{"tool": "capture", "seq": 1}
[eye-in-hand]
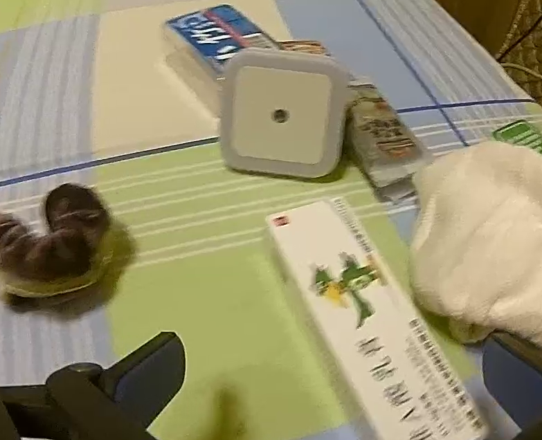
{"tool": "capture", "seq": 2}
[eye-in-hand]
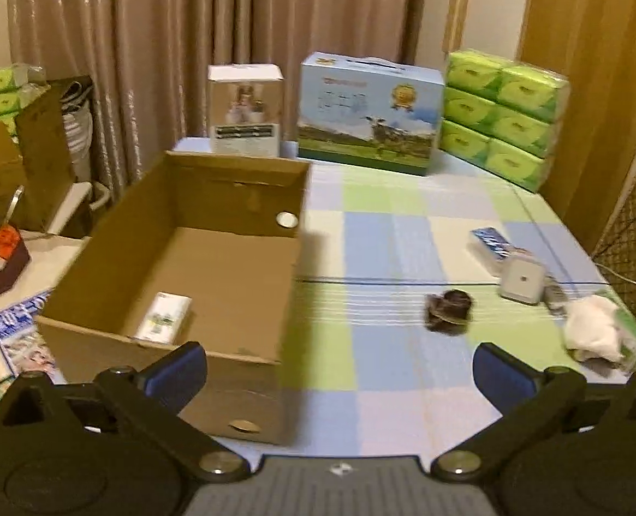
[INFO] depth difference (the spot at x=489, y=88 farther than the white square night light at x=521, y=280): 9.1 inches
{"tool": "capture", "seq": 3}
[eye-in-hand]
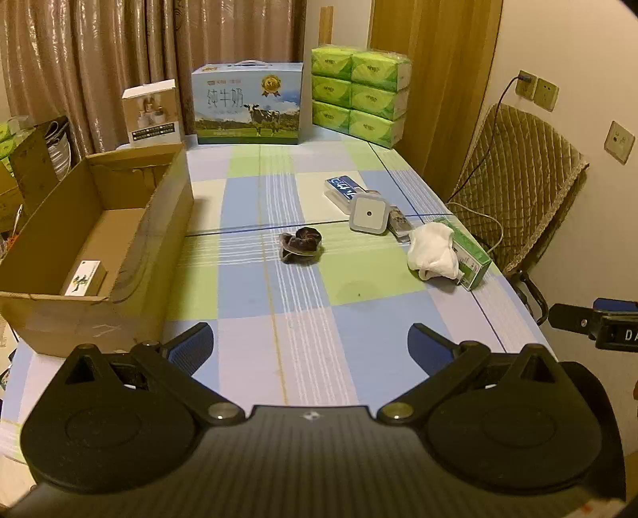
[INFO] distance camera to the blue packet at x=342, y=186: 21.6 inches
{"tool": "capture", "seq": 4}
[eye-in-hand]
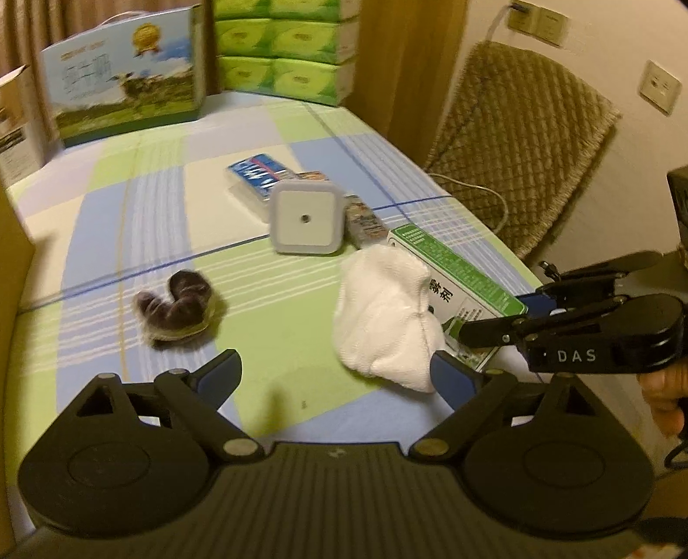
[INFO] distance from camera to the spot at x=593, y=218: 23.6 inches
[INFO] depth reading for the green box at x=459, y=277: 8.4 inches
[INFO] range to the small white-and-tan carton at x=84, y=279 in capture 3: 13.6 inches
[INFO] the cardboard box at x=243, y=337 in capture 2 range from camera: 18.1 inches
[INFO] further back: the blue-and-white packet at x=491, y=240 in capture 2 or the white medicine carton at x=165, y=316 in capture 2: the blue-and-white packet
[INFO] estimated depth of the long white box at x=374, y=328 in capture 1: 7.6 inches
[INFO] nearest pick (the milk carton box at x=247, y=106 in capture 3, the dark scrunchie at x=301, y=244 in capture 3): the dark scrunchie
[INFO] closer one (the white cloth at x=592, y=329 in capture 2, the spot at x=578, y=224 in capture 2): the white cloth at x=592, y=329 in capture 2
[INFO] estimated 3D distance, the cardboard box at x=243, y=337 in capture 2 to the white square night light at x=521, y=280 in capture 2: 15.1 inches
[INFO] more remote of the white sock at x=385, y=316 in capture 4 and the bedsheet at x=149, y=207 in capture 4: the bedsheet
